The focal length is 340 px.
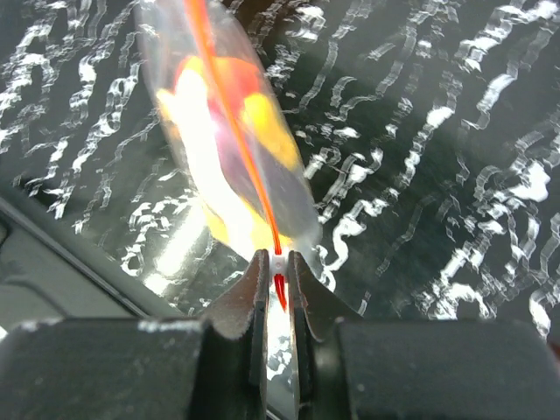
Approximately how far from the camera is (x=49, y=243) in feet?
1.437

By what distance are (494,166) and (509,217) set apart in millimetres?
58

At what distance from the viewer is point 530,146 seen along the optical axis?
37.1 cm

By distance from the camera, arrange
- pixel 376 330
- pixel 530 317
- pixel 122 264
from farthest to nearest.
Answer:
1. pixel 122 264
2. pixel 530 317
3. pixel 376 330

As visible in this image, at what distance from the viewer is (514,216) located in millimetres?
370

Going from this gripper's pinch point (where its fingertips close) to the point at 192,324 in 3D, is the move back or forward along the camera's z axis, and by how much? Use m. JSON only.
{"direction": "back", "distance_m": 0.111}

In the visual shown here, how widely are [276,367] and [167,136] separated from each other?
30.7cm

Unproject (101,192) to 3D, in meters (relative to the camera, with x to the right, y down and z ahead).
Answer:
(-0.231, -0.027, 0.432)

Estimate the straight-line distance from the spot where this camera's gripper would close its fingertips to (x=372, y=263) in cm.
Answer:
26.2

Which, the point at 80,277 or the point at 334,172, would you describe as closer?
the point at 334,172

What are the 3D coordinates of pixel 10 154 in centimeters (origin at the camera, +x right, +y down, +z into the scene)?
(-36.3, -7.9, 45.0)

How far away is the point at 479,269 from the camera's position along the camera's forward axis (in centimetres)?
37.3

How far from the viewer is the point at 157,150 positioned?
424 millimetres

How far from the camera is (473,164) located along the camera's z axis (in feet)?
1.239

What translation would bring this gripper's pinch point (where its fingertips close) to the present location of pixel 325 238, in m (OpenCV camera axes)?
(0.049, 0.009, 0.245)

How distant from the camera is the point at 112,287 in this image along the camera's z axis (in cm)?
42.6

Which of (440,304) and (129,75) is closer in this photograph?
(440,304)

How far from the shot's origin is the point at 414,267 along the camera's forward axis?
0.381m

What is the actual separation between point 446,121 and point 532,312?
8.97 inches

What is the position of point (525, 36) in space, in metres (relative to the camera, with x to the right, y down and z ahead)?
(0.268, -0.197, 0.376)

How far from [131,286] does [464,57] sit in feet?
1.562

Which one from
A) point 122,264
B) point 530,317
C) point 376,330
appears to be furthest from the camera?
point 122,264

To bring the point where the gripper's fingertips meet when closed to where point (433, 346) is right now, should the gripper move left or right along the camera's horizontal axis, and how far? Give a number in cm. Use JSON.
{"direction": "right", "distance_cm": 1.6}

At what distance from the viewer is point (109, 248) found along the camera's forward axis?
16.84 inches

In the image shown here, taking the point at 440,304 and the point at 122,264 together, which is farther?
the point at 122,264

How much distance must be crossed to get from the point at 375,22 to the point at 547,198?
27.4 centimetres

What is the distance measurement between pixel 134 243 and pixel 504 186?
43.6cm
